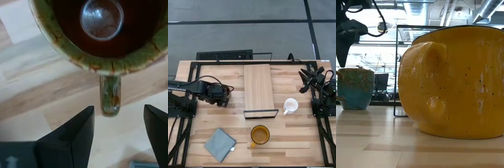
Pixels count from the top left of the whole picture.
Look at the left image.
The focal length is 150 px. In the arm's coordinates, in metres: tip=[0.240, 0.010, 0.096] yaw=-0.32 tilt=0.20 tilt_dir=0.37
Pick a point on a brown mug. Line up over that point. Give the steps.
Brown mug: pixel (110, 96)
Spot straight below the gripper: (114, 105)
Error right in the image ≈ -0.004 m
Error up in the image ≈ 0.008 m
Image right, in the arm's axes = (cos(yaw), sin(yaw)) = (cos(-0.32), sin(-0.32)) = (0.949, -0.315)
Image up, in the arm's axes = (-sin(yaw), cos(yaw)) = (0.315, 0.949)
Move = error right × image right + error up × image up = -0.004 × (0.949, -0.315) + 0.008 × (0.315, 0.949) = (-0.001, 0.009) m
New position = tip + move = (0.240, 0.010) + (-0.001, 0.009) = (0.239, 0.019) m
Distance to move = √((-0.001)² + 0.009²) = 0.009 m
Lined up already (within 0.02 m)? 0.009 < 0.02, so yes
